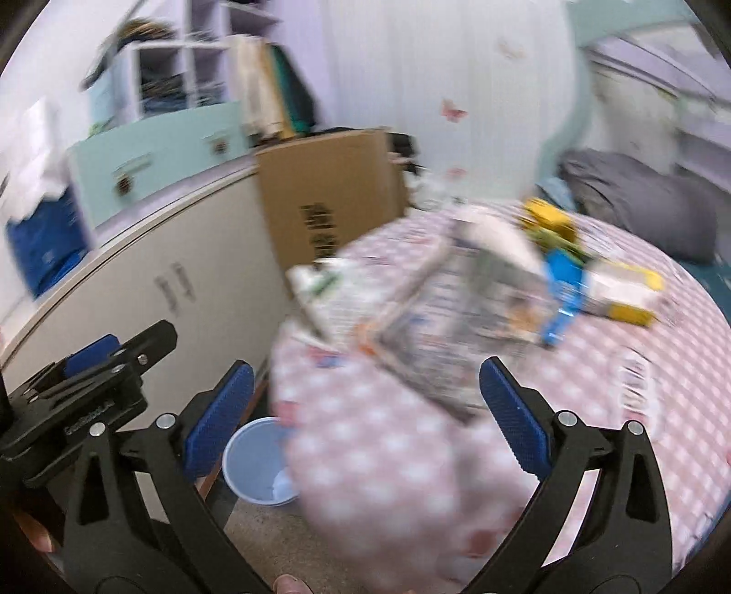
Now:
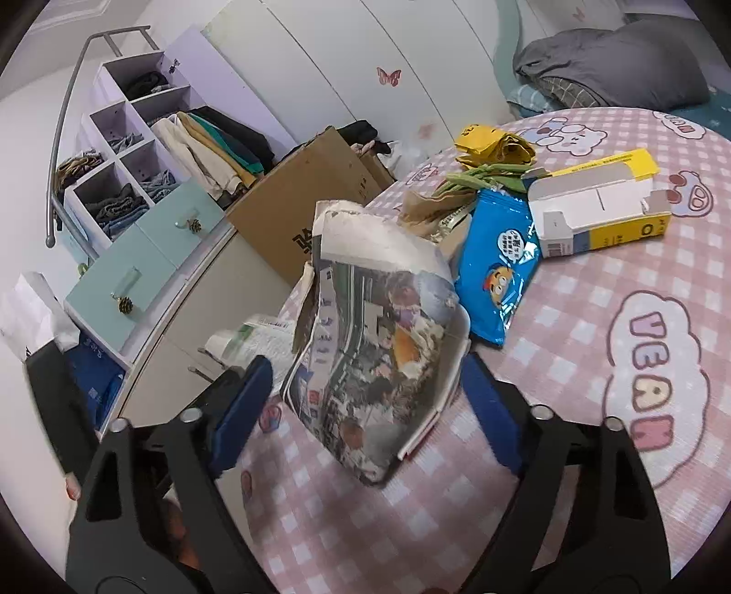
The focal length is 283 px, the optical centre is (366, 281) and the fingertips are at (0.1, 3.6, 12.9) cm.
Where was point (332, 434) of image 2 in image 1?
[440, 372]
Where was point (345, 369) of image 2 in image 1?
[463, 324]
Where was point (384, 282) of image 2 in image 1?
[519, 274]
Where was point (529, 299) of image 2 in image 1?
[568, 329]
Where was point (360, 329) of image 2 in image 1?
[482, 300]
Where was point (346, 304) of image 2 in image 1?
[477, 279]
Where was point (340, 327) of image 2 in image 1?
[465, 293]
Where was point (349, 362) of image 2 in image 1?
[468, 321]
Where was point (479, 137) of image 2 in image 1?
[548, 212]
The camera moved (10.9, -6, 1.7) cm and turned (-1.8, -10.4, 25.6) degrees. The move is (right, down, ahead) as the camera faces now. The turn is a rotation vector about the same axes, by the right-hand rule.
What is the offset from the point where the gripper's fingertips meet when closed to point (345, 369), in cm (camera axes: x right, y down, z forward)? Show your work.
Match in image 1: (463, 324)
Lens distortion: small
With the camera's turn undone = (463, 324) rotated by (1.8, 10.4, -25.6) degrees = (531, 257)
Parallax in x = 531 - 345 = 186 px
Pixels from centre = 531 - 366 = 165 px
Depth = (focal length × move right - pixels from centre × move ahead) / parallax = (283 × 10.9 - 165 × 1.7) / 186 = (3084.7 - 280.5) / 186 = 2804.2 / 186 = 15.1 cm
Right of the camera ≈ -1.2 cm
Down from the camera ≈ 4.9 cm
From the fingertips = (right, down, depth) - fingertips = (-1.2, 4.9, 15.1) - (0.1, 3.6, 12.9) = (-1.3, 1.3, 2.2) cm
Between the fingers? no
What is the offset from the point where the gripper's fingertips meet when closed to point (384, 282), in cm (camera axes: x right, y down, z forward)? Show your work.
Match in image 1: (519, 274)
Lens distortion: too large to triangulate
Depth ≈ 13.1 cm
Right of the camera = (x - centre x) × depth / focal length = (384 - 366) × 13.1 / 283 = 0.8 cm
Down from the camera = (y - centre y) × depth / focal length = (282 - 281) × 13.1 / 283 = 0.0 cm
From the fingertips = (right, down, depth) - fingertips = (0.8, 0.0, 13.1) - (0.1, 3.6, 12.9) = (0.7, -3.6, 0.2) cm
Between the fingers? no
